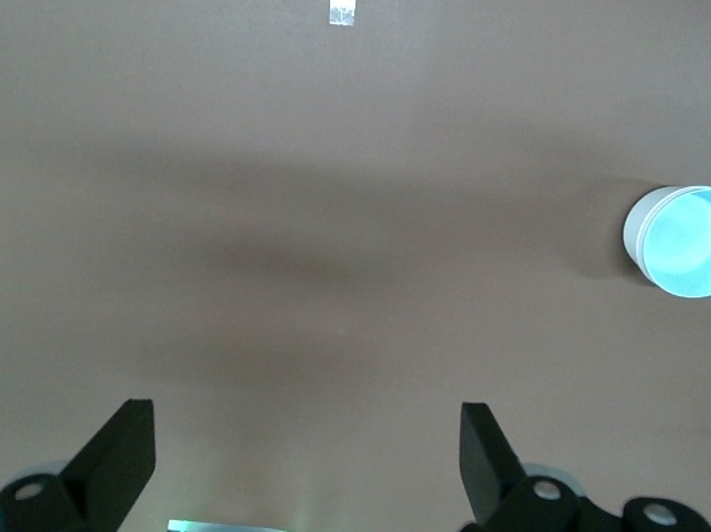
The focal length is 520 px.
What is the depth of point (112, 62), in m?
0.50
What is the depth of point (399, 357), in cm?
62.0
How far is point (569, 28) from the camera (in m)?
0.53
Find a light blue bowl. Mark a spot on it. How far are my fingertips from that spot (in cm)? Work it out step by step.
Where the fingertips would meet: at (309, 412), depth ≈ 16.4 cm
Light blue bowl: at (700, 240), depth ≈ 59.1 cm
Ahead = object depth - fingertip depth = 59.1 - 16.4 = 42.7 cm
Right of the fingertips ≈ 42.2 cm
Down from the fingertips ≈ -3.4 cm
Straight-line distance = sqrt(ahead^2 + right^2 + down^2) = sqrt(42.7^2 + 42.2^2 + (-3.4)^2) = 60.1 cm
